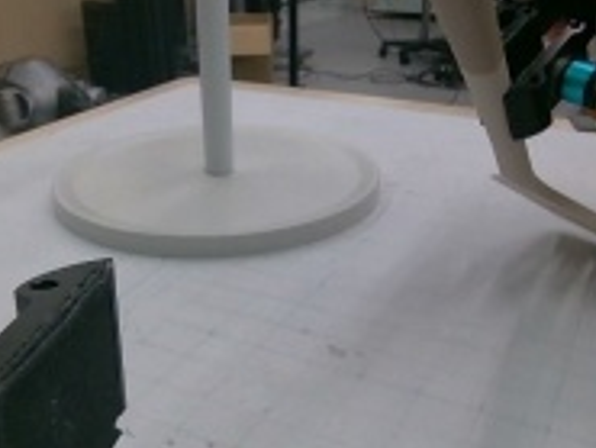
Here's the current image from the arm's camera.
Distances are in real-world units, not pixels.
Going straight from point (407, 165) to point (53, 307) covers 433 mm.
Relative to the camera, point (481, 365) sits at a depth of 282 mm.
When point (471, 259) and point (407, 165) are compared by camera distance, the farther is point (407, 165).
